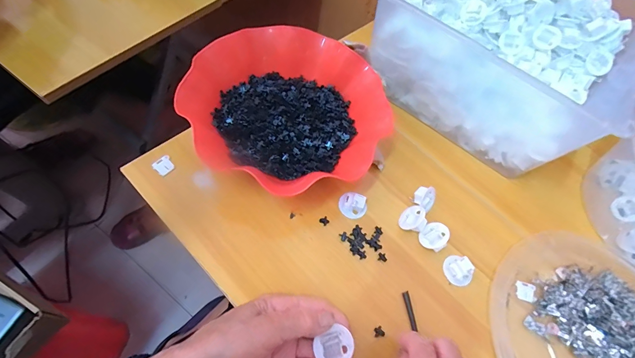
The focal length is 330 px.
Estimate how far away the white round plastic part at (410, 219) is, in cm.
37.1
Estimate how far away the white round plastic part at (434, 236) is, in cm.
36.6
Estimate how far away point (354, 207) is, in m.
0.37
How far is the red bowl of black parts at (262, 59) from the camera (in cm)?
38.3
